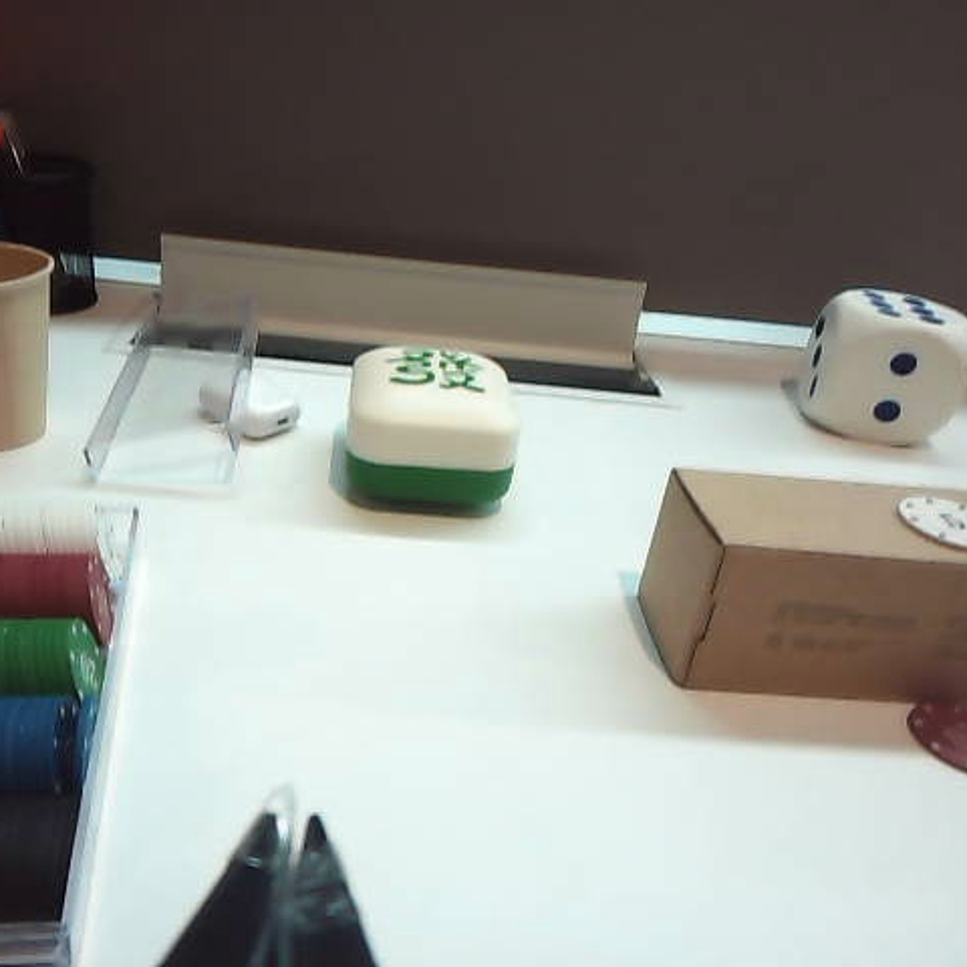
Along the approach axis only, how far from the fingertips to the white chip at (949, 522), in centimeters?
24.7 cm
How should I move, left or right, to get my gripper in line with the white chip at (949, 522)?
Right
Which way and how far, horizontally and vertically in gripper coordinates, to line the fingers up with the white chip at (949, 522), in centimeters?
23.2 cm right, 10.8 cm down
